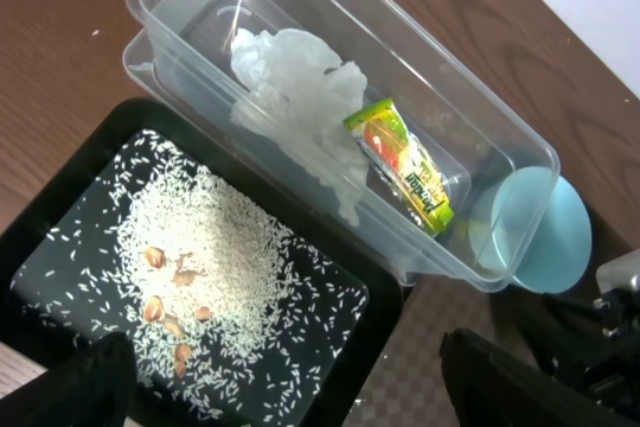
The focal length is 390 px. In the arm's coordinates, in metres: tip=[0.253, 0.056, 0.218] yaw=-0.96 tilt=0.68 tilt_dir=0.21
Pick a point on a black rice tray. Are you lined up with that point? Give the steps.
Black rice tray: at (142, 253)
Where the gripper would land if lowered vertically: (199, 298)
Error right in the image ≈ -0.045 m
Error up in the image ≈ 0.035 m
Image right, in the arm's axes = (cos(yaw), sin(yaw)) = (cos(-0.96), sin(-0.96)) = (0.574, -0.819)
Image up, in the arm's axes = (-sin(yaw), cos(yaw)) = (0.819, 0.574)
Move = error right * image right + error up * image up = -0.045 * (0.574, -0.819) + 0.035 * (0.819, 0.574) = (0.003, 0.057) m
Target = tip + move = (0.253, 0.056) + (0.003, 0.057) = (0.256, 0.113) m
Distance to move = sqrt(0.003^2 + 0.057^2) = 0.057 m
Lined up (within 0.02 m)? 0.057 >= 0.02, so no
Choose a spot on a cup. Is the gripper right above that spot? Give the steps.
Cup: at (552, 266)
Where the gripper would land if lowered vertically: (199, 298)
Error right in the image ≈ 0.332 m
Error up in the image ≈ 0.031 m
Image right, in the arm's axes = (cos(yaw), sin(yaw)) = (cos(-0.96), sin(-0.96)) = (0.574, -0.819)
Image up, in the arm's axes = (-sin(yaw), cos(yaw)) = (0.819, 0.574)
Move = error right * image right + error up * image up = 0.332 * (0.574, -0.819) + 0.031 * (0.819, 0.574) = (0.216, -0.254) m
Target = tip + move = (0.253, 0.056) + (0.216, -0.254) = (0.469, -0.198) m
Distance to move = sqrt(0.216^2 + (-0.254)^2) = 0.333 m
Lined up (within 0.02 m)? 0.333 >= 0.02, so no
